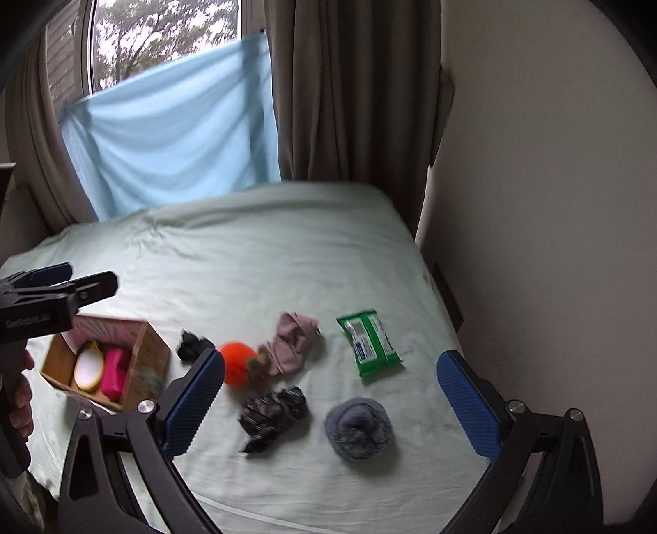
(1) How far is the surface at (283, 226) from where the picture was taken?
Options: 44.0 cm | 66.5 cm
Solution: 66.5 cm
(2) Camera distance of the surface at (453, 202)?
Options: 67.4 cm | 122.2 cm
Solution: 67.4 cm
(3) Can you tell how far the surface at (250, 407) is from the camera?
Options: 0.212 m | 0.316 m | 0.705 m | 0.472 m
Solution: 0.316 m
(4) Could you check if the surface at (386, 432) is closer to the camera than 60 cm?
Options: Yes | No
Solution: Yes
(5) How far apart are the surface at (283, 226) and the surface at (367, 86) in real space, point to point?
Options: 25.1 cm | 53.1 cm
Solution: 53.1 cm
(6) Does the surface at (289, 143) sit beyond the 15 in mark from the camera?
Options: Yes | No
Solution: Yes
